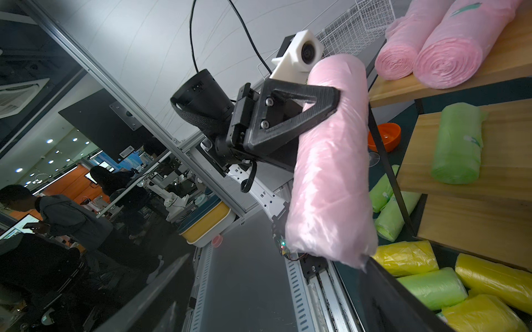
Which has less clearance from the photo's bottom edge, the yellow roll at pixel <407, 258> or the lime green roll at pixel <458, 143>?
the yellow roll
If a radar at the camera scanned the scene, which of the outer pink roll at pixel <457, 47> or the lime green roll at pixel <458, 143> would give the shorter echo delay?
the outer pink roll
If you swept your eyes down from the top edge of the picture, which of the yellow roll at pixel <407, 258> or the outer pink roll at pixel <457, 47> would you come to first?
the outer pink roll
If you crop this photo from the bottom edge upward, is the outer pink roll at pixel <457, 47> the last of the two to be cut away, compared with the lime green roll at pixel <458, 143>?
yes
